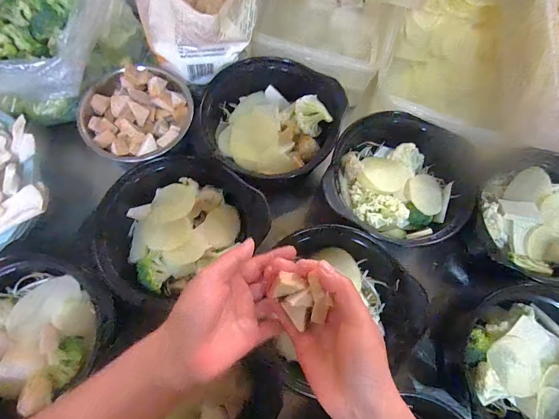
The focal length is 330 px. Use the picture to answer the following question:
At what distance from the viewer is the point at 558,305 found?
1.299 feet

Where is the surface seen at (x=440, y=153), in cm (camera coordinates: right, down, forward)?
(22.8, -8.0, 46.5)

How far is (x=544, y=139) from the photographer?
383 mm

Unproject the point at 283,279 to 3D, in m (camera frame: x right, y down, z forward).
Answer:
(0.003, 0.060, 0.282)

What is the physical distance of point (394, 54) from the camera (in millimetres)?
509

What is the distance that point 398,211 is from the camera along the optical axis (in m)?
0.401

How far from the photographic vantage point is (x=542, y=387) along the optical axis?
0.364m

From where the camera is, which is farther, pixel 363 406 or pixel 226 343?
pixel 226 343

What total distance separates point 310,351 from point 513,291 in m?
0.289

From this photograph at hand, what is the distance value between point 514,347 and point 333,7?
522mm

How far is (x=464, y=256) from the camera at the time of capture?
1.514ft

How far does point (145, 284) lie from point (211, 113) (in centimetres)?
24.4

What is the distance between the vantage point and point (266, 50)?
45.7cm

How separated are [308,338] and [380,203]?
203mm

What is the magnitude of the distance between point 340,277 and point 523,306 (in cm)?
29.9

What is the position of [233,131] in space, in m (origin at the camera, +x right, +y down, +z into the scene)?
(-0.063, -0.108, 0.451)

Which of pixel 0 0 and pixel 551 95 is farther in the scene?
pixel 0 0

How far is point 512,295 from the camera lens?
40.1 cm

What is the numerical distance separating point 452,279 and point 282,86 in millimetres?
368

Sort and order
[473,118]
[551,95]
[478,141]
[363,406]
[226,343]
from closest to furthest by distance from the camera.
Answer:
[363,406] < [226,343] < [551,95] < [478,141] < [473,118]

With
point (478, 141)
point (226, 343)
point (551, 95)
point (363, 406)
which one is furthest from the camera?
point (478, 141)

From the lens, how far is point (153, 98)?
0.423 metres

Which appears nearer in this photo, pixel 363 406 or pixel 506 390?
pixel 363 406
